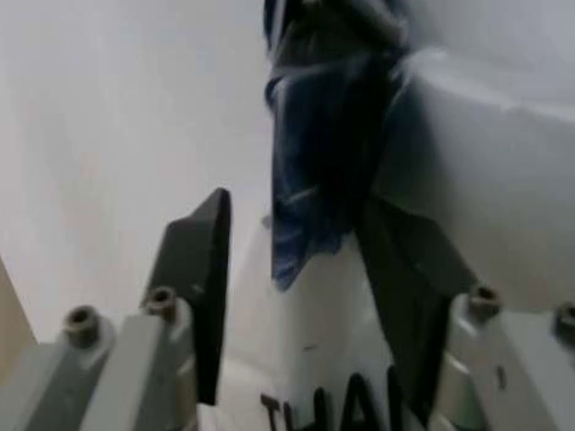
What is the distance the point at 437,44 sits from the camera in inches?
4.65

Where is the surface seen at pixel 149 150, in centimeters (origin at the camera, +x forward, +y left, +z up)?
(23.6, 8.5, 3.0)

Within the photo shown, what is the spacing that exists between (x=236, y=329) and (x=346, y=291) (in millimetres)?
70

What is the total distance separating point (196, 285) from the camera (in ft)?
0.309

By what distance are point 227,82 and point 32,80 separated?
0.246 meters

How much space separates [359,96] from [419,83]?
19 millimetres

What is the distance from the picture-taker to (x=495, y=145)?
0.366 feet

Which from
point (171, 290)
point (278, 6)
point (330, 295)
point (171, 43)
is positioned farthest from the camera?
point (171, 43)

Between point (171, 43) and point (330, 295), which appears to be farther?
point (171, 43)

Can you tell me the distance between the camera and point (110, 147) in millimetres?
265

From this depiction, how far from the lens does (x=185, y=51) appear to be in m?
0.188

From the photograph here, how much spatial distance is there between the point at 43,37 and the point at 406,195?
0.947ft

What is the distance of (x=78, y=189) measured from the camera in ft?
1.068

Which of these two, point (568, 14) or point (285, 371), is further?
point (285, 371)

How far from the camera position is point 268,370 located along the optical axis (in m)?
0.178

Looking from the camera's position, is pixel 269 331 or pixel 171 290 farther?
pixel 269 331

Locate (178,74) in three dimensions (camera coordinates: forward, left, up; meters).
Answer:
(0.197, 0.056, 0.054)

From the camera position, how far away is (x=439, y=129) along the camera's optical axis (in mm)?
118

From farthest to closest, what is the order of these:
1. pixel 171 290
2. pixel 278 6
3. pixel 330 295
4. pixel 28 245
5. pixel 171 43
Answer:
pixel 28 245 > pixel 171 43 > pixel 330 295 > pixel 278 6 > pixel 171 290

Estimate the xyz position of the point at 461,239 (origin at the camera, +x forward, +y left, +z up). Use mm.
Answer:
(124, -52, -5)

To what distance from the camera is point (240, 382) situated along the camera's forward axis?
7.80 inches

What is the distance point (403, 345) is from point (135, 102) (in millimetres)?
188

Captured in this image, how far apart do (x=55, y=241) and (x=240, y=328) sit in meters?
0.322
